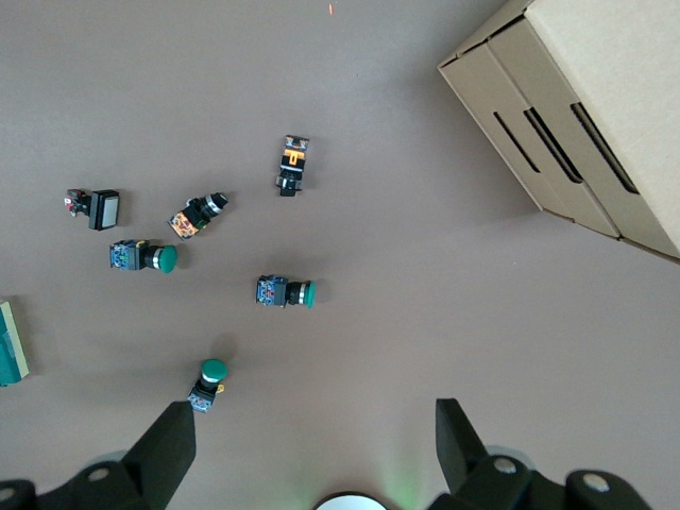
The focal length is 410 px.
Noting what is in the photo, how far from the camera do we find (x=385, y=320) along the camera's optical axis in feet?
2.006

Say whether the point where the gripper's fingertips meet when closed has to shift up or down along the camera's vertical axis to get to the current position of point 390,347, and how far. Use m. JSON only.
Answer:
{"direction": "down", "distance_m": 0.079}

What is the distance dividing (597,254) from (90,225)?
697mm

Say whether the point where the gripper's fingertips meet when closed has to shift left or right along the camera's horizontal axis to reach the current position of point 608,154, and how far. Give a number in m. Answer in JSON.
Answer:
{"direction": "right", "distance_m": 0.213}

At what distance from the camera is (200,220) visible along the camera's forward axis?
1.747 ft

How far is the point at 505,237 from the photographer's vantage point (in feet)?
1.894

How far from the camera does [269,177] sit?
547mm

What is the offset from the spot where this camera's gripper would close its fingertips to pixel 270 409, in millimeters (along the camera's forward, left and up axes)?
(489, 104, -184)

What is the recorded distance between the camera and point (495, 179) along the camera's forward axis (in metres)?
0.552

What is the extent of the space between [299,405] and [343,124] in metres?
0.430

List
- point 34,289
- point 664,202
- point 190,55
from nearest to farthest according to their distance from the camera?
point 664,202, point 190,55, point 34,289

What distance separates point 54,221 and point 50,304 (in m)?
0.127

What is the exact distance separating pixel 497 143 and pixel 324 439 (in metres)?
0.520

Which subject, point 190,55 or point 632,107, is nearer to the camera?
point 632,107

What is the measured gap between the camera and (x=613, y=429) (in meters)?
0.678

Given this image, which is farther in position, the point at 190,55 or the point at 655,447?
the point at 655,447

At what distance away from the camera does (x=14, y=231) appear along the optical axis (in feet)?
1.837

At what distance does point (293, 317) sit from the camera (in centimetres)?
60.7

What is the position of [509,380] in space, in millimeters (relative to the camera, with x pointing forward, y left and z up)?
(647, -264, -196)

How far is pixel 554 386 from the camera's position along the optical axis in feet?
2.136

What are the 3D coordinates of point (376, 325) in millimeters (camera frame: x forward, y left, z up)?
(613, -51, -103)

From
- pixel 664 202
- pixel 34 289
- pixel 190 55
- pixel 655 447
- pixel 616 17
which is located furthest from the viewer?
pixel 655 447

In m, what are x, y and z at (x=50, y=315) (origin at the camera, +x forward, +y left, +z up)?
(0.597, 0.428, -0.086)

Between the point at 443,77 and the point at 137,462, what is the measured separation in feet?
1.713

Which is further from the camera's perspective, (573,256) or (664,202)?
(573,256)

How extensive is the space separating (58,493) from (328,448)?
0.630 m

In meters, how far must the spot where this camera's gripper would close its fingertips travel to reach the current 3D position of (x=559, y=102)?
0.295
